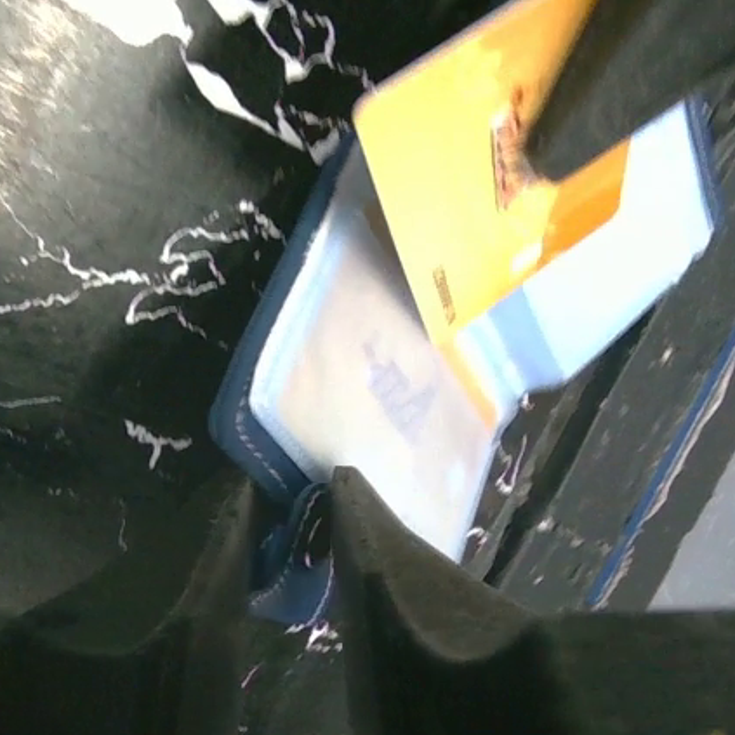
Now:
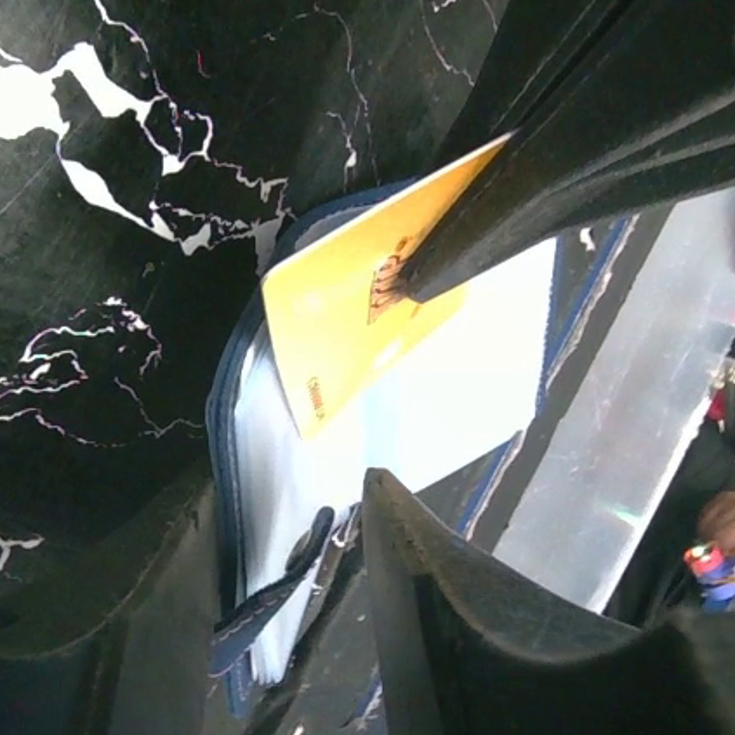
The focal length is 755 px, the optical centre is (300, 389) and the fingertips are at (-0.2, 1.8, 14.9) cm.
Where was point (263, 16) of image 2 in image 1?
out of view
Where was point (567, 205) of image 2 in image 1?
[713, 41]
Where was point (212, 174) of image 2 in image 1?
[337, 81]
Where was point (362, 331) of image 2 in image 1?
[492, 219]
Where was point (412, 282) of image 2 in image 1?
[539, 150]
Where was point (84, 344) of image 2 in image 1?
[220, 249]
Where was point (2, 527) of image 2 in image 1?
[152, 423]
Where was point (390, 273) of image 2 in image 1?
[511, 140]
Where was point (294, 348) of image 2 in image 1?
[409, 222]
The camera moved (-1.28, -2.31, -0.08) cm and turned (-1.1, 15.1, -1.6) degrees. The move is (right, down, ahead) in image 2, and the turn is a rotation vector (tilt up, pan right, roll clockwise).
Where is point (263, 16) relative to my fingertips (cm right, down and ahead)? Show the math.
Match in image 1: out of view, so can't triangulate
Depth by eye ≈ 14.0 cm
Right of the camera = (x − centre x) × depth / focal length = (263 − 300) × 14.0 / 755 = -0.7 cm
Down from the camera = (y − centre y) × depth / focal length = (16 − 389) × 14.0 / 755 = -6.9 cm
From the fingertips = (right, down, depth) − fingertips = (-0.7, -6.9, 14.0) − (-0.2, 1.8, 14.9) = (-0.5, -8.7, -0.9) cm
Between the fingers? no
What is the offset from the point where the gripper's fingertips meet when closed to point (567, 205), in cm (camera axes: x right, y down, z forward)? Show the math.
Match in image 1: (713, 41)
Lens distortion: small
Corrected for the turn = (713, 41) rotated by (1.1, -15.1, 1.6) degrees = (493, 67)
Disparity in y = 67 − 205 = -138 px
Pixels from centre = 67 − 389 = -322 px
Depth = (focal length × move down − pixels from centre × move ahead) / disparity = (755 × (-2.31) − (-322) × (-0.08)) / (-138) = (-1744.05 − 25.76) / (-138) = -1769.81 / (-138) = 12.8 cm
Right of the camera = (x − centre x) × depth / focal length = (567 − 300) × 12.8 / 755 = 4.5 cm
Down from the camera = (y − centre y) × depth / focal length = (205 − 389) × 12.8 / 755 = -3.1 cm
From the fingertips = (right, down, depth) − fingertips = (4.5, -3.1, 12.8) − (-0.2, 1.8, 14.9) = (4.7, -4.9, -2.1) cm
Between the fingers? no
